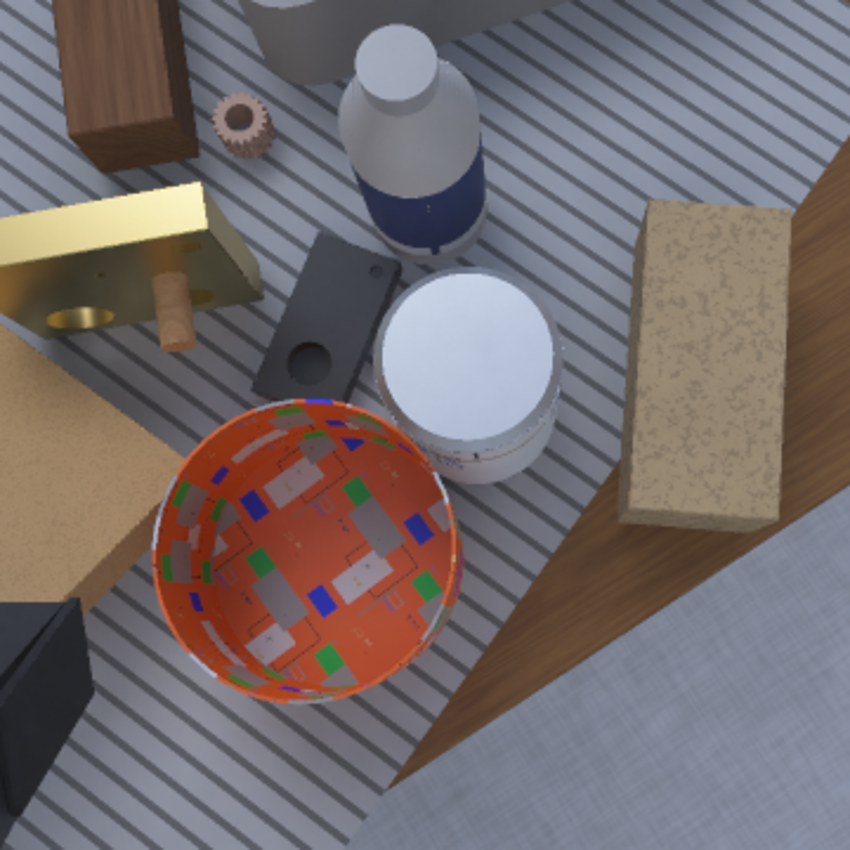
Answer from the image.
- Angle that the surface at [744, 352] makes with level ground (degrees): 0
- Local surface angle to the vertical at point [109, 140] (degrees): 1
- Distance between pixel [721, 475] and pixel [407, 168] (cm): 18
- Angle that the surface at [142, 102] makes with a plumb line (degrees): 90
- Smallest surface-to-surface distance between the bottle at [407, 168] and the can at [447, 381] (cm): 4
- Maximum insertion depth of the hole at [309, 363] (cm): 1
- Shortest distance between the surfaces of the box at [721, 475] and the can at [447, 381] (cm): 3
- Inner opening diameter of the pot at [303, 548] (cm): 12
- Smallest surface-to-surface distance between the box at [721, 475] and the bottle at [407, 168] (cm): 7
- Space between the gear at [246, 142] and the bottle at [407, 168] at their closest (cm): 6
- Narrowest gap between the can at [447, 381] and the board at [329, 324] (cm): 2
